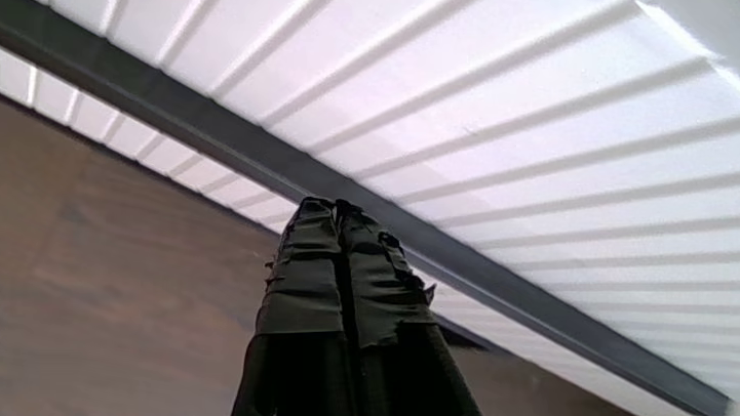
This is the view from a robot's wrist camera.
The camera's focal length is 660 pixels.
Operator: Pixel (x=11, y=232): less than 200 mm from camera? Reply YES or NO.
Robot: NO
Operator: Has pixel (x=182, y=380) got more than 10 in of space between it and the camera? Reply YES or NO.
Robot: YES
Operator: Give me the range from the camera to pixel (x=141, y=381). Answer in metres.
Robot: Approximately 0.474 m.
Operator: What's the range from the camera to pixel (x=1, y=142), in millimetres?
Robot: Maybe 443 mm.
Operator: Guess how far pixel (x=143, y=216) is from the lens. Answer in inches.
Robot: That's 19.2 in.
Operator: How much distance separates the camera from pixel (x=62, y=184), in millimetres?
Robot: Roughly 461 mm from the viewpoint.
